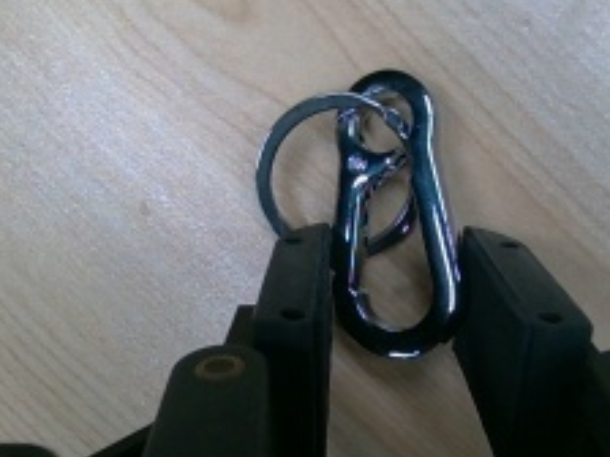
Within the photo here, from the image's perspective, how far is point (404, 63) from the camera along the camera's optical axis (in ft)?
0.347

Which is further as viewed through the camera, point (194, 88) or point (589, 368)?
point (194, 88)

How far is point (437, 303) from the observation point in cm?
8.9

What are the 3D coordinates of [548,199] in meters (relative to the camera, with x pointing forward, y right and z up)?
(0.103, 0.044, 0.005)

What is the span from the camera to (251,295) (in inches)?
4.46

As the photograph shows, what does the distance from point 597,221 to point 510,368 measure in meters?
0.044

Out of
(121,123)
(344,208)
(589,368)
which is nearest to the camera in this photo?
(589,368)

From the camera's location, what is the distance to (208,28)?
0.111 m

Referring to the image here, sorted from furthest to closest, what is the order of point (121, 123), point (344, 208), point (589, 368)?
point (121, 123) → point (344, 208) → point (589, 368)

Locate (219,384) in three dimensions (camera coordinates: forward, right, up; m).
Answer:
(0.067, -0.010, -0.018)

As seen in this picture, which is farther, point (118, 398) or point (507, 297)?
point (118, 398)

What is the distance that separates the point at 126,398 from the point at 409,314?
0.194ft

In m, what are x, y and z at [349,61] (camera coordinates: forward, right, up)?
(0.108, 0.008, 0.030)

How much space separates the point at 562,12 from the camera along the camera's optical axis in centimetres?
10.1

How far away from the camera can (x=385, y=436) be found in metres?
0.111

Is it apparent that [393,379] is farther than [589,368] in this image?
Yes

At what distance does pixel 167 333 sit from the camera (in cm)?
11.7

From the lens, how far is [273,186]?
11.1 centimetres

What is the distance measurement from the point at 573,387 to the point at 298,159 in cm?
6.2

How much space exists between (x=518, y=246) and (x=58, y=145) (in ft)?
0.285

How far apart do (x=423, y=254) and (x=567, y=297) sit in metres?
0.030

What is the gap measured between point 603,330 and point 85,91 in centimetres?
10.6

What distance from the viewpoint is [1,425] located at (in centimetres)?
12.4
